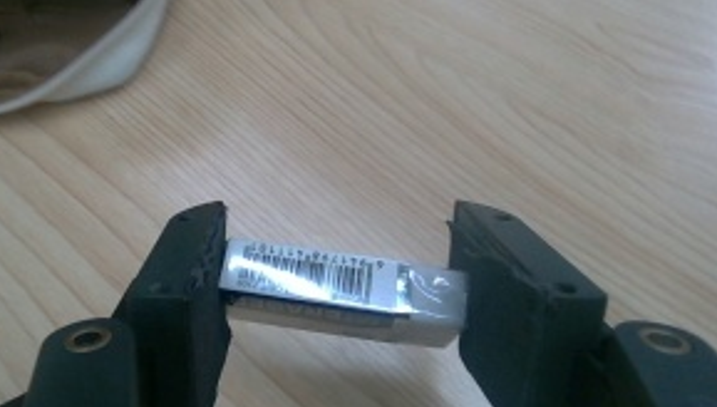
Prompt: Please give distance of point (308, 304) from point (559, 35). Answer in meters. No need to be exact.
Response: 0.15 m

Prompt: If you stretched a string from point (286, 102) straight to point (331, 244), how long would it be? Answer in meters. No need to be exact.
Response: 0.05 m

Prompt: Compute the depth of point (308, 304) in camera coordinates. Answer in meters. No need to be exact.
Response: 0.08 m

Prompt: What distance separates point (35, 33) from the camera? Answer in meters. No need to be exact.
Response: 0.18 m

